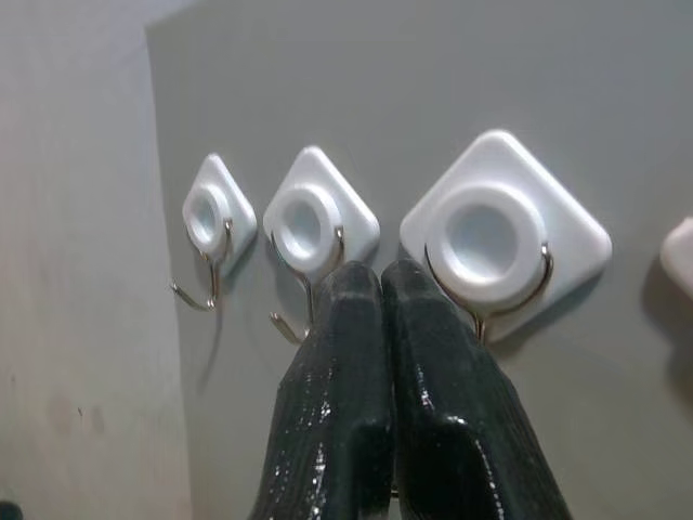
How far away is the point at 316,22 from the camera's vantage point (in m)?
0.147

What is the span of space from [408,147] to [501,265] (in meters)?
0.045

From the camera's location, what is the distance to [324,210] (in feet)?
0.471

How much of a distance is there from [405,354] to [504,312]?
0.195ft

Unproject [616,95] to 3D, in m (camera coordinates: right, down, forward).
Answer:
(0.058, -0.033, 0.094)

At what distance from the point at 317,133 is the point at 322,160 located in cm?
1.1

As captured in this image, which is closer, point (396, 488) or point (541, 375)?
point (396, 488)

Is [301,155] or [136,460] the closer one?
[301,155]

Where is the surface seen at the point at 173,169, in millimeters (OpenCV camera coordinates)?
(-86, -41, 224)

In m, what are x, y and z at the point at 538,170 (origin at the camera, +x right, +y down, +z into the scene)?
(0.046, -0.019, 0.103)

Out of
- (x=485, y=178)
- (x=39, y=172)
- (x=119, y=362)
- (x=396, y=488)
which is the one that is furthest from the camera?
(x=39, y=172)

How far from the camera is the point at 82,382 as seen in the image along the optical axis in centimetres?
36.8

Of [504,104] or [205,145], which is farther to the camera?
[205,145]

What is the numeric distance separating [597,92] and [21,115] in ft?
1.482

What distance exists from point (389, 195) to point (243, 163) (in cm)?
7.5

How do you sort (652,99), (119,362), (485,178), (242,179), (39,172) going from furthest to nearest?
1. (39,172)
2. (119,362)
3. (242,179)
4. (485,178)
5. (652,99)

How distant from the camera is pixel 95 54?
270 mm

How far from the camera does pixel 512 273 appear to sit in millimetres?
106

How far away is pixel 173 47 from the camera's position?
0.209 meters

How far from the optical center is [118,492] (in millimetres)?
340

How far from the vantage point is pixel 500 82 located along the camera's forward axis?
110 mm

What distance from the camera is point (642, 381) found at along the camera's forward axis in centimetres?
9.8

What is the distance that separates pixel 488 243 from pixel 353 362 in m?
0.060
